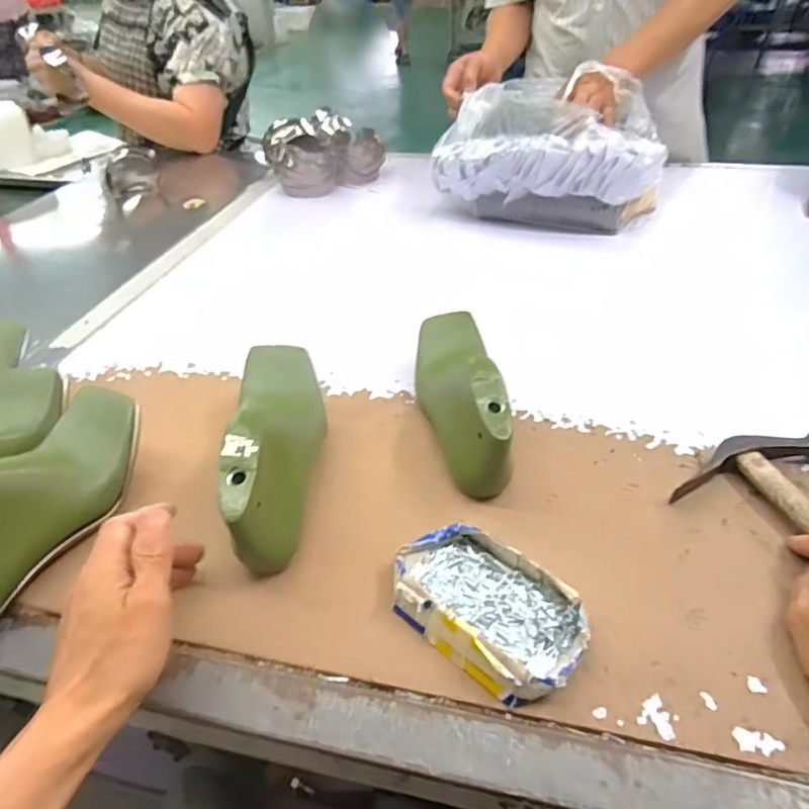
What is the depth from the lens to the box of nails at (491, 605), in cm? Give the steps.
Edges: (401, 547), (566, 684)
Actual size across the view: about 14.4 cm
Apparent size = sqrt((566 - 401)^2 + (684 - 547)^2) = 214 px
Focal length: about 560 px
Depth = focal length * actual size / apparent size = 560 * 14.4 / 214 = 37.7 cm
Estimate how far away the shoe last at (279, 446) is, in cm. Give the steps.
Edges: (302, 347), (247, 569)
Actual size across the view: about 18.9 cm
Apparent size = sqrt((302 - 247)^2 + (569 - 347)^2) = 229 px
Depth = focal length * actual size / apparent size = 560 * 18.9 / 229 = 46.2 cm
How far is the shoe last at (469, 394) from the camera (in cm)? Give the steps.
Edges: (425, 319), (503, 490)
Actual size across the view: about 17.5 cm
Apparent size = sqrt((503 - 425)^2 + (490 - 319)^2) = 188 px
Depth = focal length * actual size / apparent size = 560 * 17.5 / 188 = 52.1 cm
